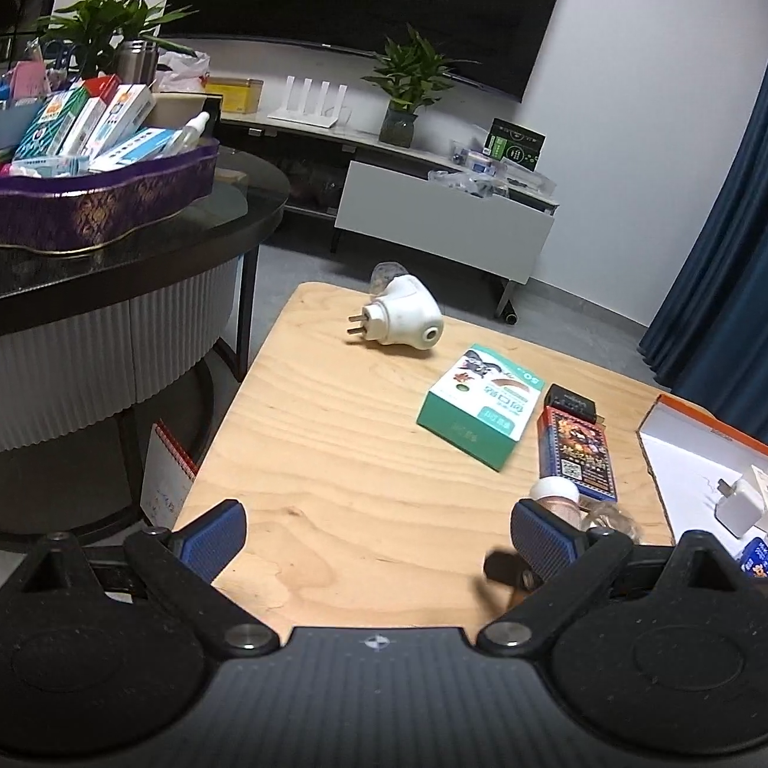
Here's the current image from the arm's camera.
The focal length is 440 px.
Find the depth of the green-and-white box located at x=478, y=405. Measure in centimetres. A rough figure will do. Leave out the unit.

30

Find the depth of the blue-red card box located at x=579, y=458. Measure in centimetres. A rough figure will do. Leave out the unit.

30

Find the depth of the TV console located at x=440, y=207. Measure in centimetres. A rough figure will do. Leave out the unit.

113

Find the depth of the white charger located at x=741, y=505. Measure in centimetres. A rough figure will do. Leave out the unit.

29

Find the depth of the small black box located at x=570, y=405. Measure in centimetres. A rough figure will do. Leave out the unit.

35

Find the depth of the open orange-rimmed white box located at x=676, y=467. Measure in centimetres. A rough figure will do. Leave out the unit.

36

